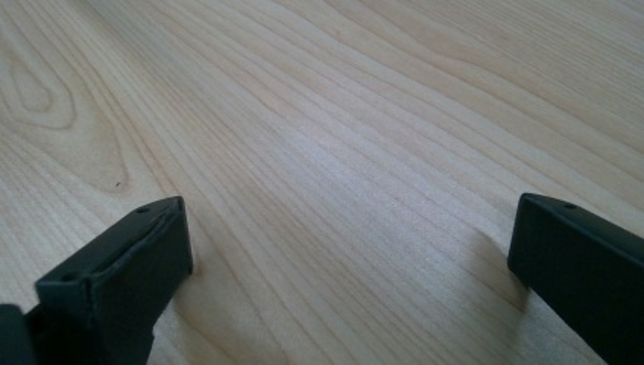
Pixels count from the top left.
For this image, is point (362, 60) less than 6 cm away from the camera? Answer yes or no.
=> No
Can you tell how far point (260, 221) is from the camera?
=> 10.3 cm
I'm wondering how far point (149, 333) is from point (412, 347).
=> 6.4 cm
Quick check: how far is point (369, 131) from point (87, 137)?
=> 10.1 cm
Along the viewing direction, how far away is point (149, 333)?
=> 6.5 cm
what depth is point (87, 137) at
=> 11.6 cm
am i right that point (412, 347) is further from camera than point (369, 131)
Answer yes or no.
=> No
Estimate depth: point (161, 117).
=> 12.1 cm
